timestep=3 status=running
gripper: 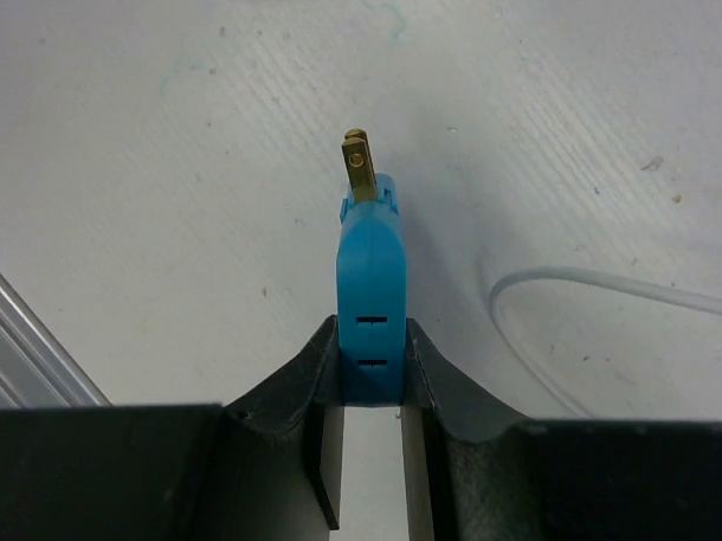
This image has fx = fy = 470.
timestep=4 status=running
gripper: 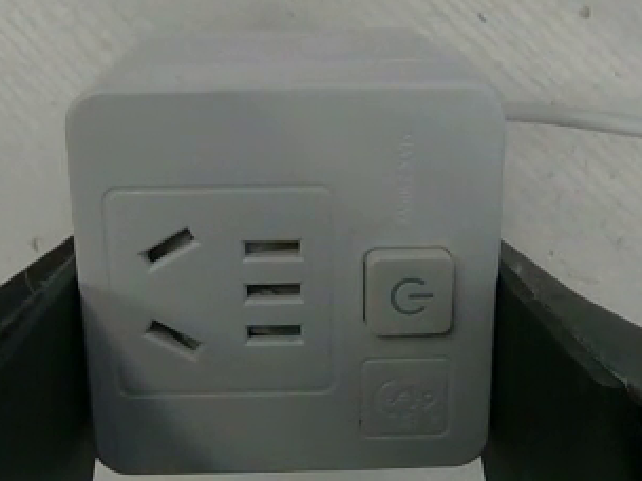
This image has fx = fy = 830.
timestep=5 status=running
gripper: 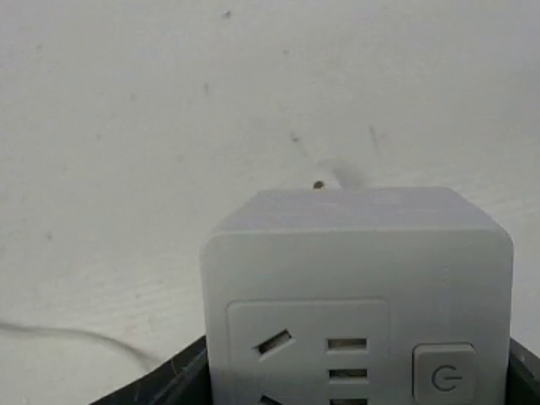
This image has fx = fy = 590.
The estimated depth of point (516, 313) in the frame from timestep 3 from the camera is 184 millimetres.
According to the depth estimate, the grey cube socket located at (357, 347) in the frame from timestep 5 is 105 millimetres from the camera.
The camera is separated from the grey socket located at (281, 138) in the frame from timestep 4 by 103 millimetres.
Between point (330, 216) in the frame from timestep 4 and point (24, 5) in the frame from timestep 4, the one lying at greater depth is point (24, 5) in the frame from timestep 4.
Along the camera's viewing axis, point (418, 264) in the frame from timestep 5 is 101 millimetres out.
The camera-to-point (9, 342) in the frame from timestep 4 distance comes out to 94 millimetres.
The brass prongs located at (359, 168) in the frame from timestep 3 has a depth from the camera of 123 millimetres.
